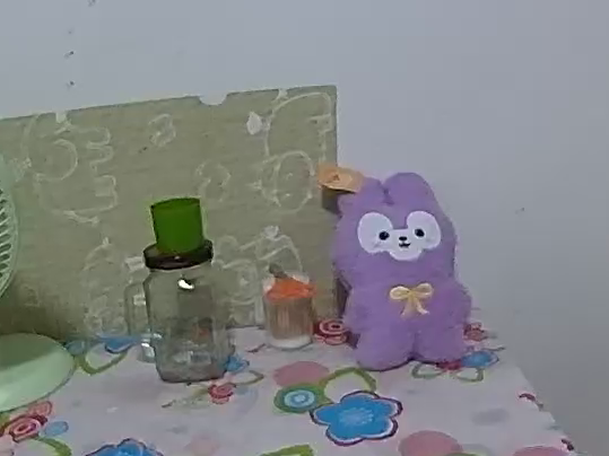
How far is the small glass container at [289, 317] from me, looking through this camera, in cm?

77.5 cm

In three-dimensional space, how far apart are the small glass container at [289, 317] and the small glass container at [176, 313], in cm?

13.6 cm

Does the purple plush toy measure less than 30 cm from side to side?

Yes

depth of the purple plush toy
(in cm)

72.5 cm

